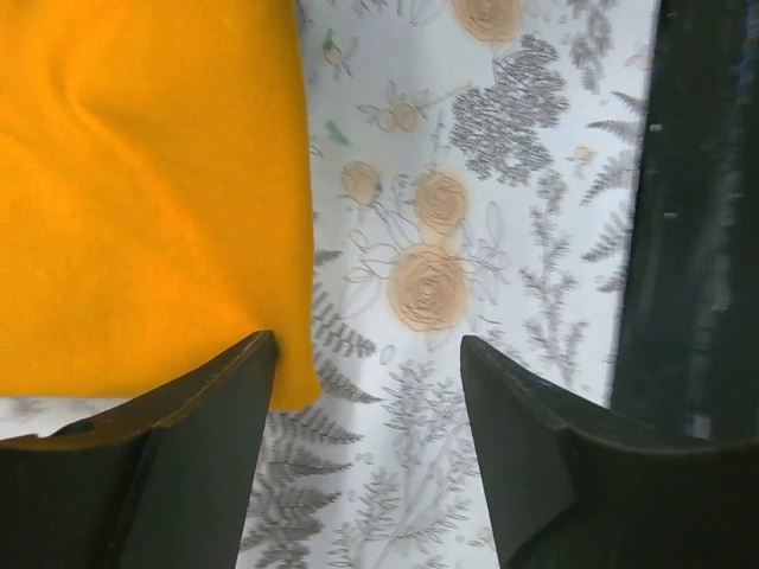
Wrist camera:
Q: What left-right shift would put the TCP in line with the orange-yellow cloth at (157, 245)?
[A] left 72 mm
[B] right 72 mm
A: [A]
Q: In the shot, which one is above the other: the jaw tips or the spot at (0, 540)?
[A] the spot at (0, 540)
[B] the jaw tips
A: [B]
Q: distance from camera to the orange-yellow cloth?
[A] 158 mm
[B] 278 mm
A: [A]
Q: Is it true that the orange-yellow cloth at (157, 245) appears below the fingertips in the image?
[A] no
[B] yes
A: [A]
